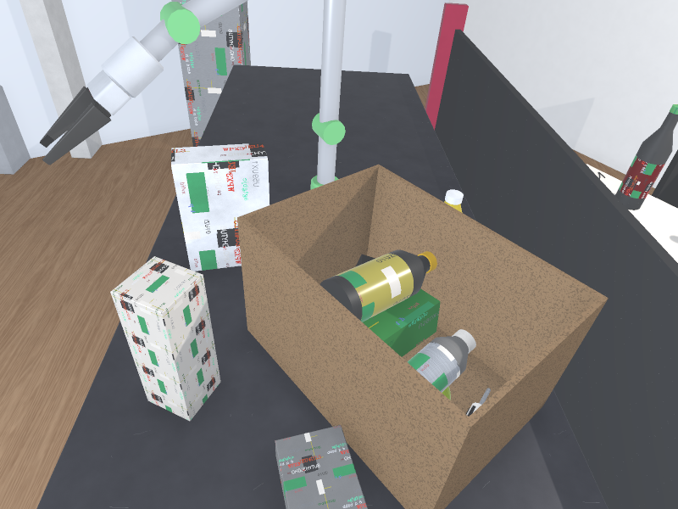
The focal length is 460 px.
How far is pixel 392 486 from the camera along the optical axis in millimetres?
549

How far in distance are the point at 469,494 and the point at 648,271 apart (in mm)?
437

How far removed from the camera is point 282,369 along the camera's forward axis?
689 millimetres

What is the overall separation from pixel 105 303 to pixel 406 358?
1.527 metres

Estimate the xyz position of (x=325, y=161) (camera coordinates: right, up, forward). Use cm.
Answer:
(-3.0, 20.2, 100.5)

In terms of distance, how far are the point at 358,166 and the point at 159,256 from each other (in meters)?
0.555

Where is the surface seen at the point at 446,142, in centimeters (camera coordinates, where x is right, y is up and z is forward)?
(41.5, 43.5, 178.4)

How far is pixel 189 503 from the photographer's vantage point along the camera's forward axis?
0.536 m

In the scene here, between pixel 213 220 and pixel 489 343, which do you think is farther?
pixel 213 220

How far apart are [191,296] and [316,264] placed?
27.2 cm

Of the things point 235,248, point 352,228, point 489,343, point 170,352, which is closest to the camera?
point 170,352

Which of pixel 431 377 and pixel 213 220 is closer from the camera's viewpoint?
pixel 431 377

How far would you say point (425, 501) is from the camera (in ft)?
1.647

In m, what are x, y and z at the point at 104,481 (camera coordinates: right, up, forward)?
(-0.279, -0.270, 0.549)

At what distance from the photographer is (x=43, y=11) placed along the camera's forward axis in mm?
2215

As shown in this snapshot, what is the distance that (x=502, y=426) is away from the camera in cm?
51.1

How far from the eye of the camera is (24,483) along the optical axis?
1293 mm

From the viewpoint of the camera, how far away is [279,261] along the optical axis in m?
0.557

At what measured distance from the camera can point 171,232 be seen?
3.049 feet

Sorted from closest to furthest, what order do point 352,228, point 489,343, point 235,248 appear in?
point 489,343
point 352,228
point 235,248

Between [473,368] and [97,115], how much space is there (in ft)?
2.286

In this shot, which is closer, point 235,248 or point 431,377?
point 431,377

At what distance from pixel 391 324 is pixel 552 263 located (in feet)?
1.792
